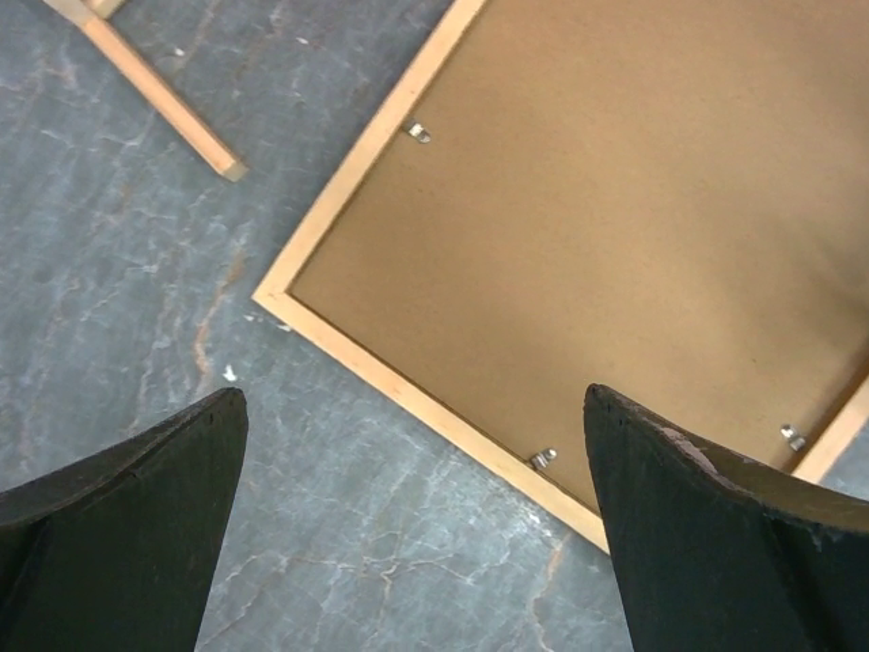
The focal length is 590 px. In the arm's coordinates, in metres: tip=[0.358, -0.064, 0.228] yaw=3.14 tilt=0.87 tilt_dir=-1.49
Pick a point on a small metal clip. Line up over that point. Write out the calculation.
Small metal clip: pixel (543, 458)
Where the gripper would land: (449, 353)
Offset right in the picture ≈ 0.058 m
Offset up in the picture ≈ -0.066 m
Picture right, in the arm's axes = (cos(yaw), sin(yaw)) = (cos(3.14), sin(3.14)) = (-1.000, 0.002)
Picture up, in the arm's axes = (-sin(yaw), cos(yaw)) = (-0.002, -1.000)
Move = offset right · picture right + offset up · picture up = 0.058 · (-1.000, 0.002) + (-0.066) · (-0.002, -1.000) = (-0.058, 0.066) m
New position = tip + move = (0.358, -0.064) + (-0.058, 0.066) = (0.300, 0.002) m
Length of the move = √((-0.058)² + 0.066²) = 0.088 m
Lined up before the move (within 0.02 m)? 0.088 ≥ 0.02, so no
